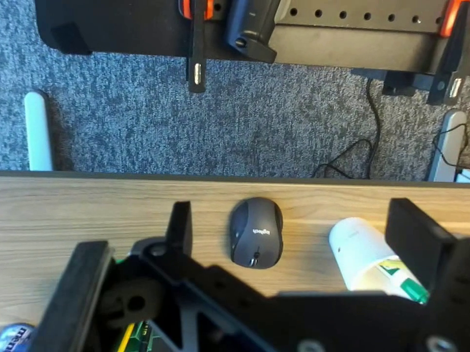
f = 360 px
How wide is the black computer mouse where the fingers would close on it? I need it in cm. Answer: 6.3 centimetres
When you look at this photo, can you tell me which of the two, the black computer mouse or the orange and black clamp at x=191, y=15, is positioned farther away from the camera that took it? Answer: The black computer mouse
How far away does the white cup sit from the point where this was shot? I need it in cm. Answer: 42.0 centimetres
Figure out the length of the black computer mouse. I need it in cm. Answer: 9.0 centimetres
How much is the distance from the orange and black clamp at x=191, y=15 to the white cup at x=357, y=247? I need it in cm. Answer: 31.2 centimetres
